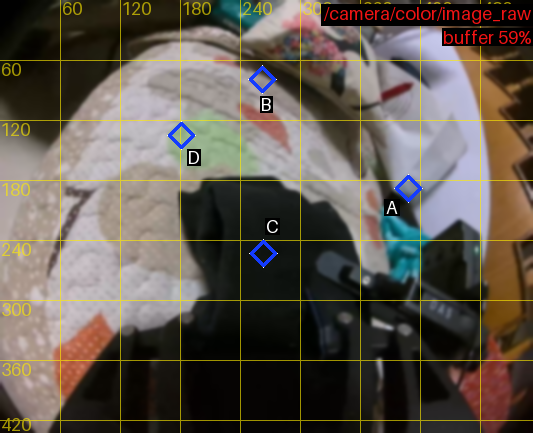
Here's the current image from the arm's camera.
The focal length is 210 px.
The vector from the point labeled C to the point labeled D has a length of 5 inches.
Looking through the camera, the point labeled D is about 6 inches away.
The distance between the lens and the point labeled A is 20 inches.
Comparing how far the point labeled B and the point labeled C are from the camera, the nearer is the point labeled C.
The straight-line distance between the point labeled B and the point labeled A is 20 inches.
